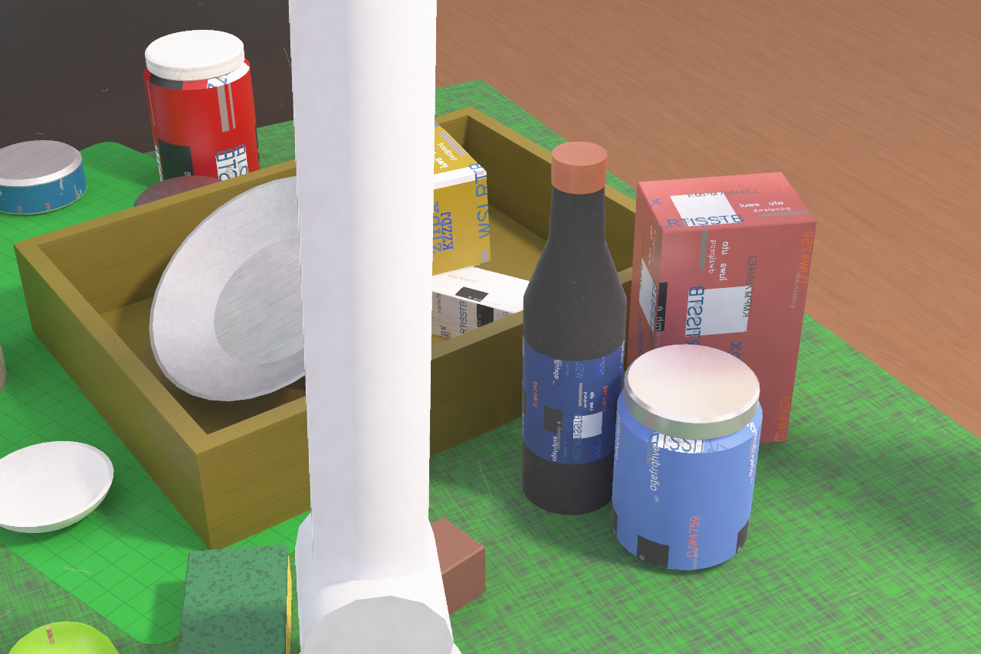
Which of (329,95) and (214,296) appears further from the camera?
(214,296)

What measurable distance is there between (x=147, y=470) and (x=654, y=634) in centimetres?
34.1

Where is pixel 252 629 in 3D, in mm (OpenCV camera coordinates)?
(-125, 160, 726)

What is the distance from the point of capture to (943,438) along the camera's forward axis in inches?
35.76

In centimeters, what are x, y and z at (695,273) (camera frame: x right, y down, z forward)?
(12.3, -3.2, 82.4)

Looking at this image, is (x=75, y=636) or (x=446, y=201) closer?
(x=75, y=636)

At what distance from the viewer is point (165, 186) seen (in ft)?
3.751

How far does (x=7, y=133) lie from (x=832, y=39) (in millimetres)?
2222

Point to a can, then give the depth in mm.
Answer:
[40,178], 1159 mm

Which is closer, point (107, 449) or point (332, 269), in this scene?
point (332, 269)

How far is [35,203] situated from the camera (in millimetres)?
1165

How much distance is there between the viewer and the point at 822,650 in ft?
2.465

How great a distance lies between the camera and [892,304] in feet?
7.174

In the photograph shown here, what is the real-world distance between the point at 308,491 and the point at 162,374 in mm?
188

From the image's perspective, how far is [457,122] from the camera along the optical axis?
116.0cm

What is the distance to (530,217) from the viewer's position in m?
1.134

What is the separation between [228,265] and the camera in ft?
3.246

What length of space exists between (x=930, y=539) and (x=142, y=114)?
3.067ft

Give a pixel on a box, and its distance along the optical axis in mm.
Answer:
[725, 276], 829 mm
